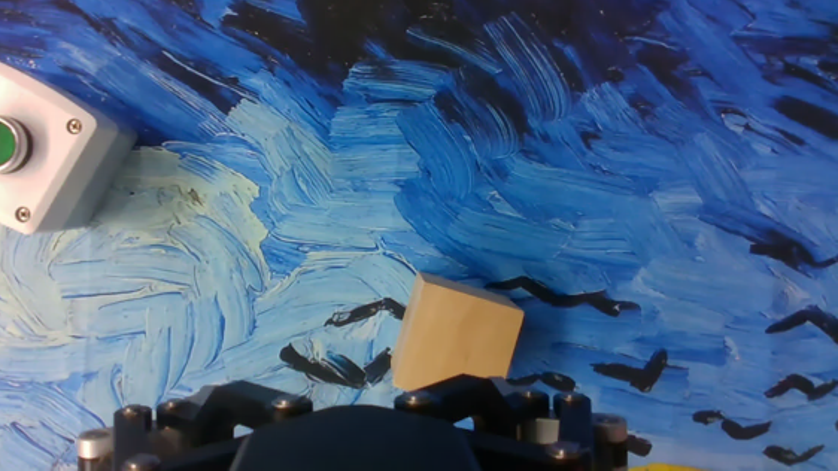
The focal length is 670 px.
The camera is 42.3 cm above the table.
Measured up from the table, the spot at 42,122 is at 7.2 cm.
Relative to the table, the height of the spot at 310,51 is 0.0 cm.
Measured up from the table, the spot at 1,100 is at 7.2 cm.
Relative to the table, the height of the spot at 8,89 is 7.2 cm.
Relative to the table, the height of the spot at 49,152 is 7.2 cm.
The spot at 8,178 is 7.3 cm above the table.
